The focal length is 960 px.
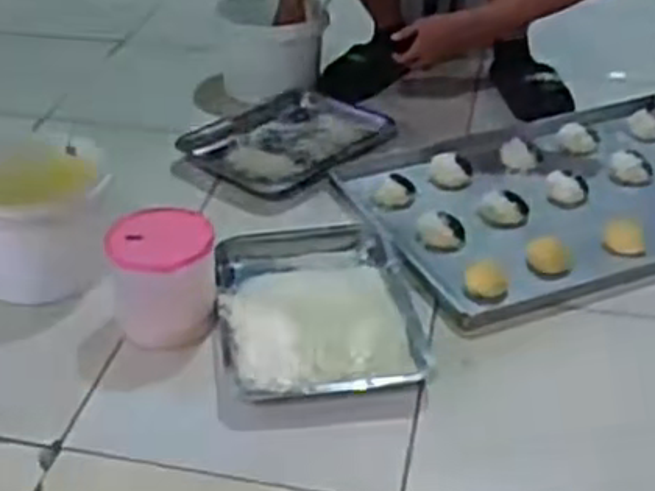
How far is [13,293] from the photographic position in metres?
1.347

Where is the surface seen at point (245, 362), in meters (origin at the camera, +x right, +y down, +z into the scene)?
(-0.103, 0.146, 1.205)

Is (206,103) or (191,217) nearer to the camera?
(191,217)

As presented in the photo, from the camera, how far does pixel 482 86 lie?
2091 millimetres

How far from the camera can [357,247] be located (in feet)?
4.807

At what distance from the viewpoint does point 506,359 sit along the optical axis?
1276mm

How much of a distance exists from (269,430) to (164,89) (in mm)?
1524

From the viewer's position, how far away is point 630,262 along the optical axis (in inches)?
56.85

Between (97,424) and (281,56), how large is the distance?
1.043 meters

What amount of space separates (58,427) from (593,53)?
1.640m

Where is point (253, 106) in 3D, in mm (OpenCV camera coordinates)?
(-146, -274, 1893)

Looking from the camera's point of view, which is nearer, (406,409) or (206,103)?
(406,409)

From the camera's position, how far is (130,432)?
1182 millimetres

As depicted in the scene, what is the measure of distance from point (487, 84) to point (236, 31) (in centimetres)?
55.2

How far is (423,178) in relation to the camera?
1678mm

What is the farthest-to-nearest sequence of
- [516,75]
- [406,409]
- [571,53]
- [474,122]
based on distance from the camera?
[571,53] > [516,75] > [474,122] > [406,409]

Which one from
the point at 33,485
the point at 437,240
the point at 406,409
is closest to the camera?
the point at 33,485

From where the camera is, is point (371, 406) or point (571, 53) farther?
point (571, 53)

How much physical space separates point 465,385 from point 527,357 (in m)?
0.093

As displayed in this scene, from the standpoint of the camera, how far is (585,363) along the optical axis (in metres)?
1.278

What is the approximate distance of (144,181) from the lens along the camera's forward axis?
165.8 centimetres

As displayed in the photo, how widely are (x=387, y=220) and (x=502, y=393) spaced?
381mm

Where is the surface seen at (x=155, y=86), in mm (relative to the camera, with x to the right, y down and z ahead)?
(-451, -417, 2502)
